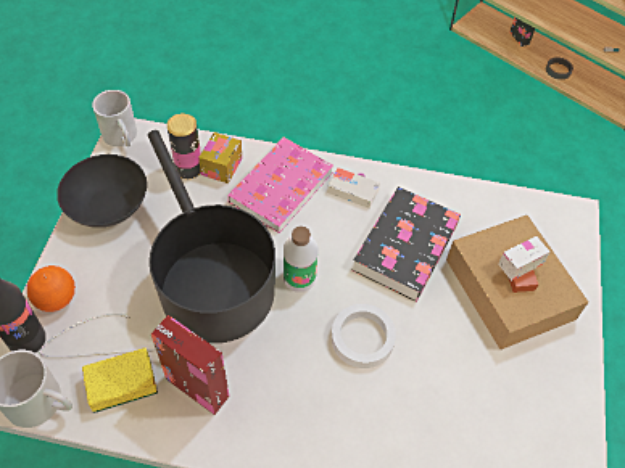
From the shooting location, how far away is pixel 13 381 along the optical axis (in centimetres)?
115.5

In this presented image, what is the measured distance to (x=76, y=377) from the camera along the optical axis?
3.851 ft

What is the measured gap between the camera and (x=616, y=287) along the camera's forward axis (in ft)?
7.287

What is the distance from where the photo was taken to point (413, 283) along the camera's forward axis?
1.243m

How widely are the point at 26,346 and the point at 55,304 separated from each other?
0.077 metres

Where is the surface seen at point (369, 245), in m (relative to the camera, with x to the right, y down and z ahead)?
(0.098, 0.019, 1.282)

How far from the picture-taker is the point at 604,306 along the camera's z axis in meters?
2.185

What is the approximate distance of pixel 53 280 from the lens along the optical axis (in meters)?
1.188

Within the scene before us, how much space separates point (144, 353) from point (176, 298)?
12.3 centimetres

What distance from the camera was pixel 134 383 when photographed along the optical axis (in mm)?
1133

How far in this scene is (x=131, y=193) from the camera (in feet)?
4.463

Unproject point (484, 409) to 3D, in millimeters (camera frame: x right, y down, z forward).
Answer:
(266, 272, 1166)

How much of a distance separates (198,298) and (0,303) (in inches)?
12.57
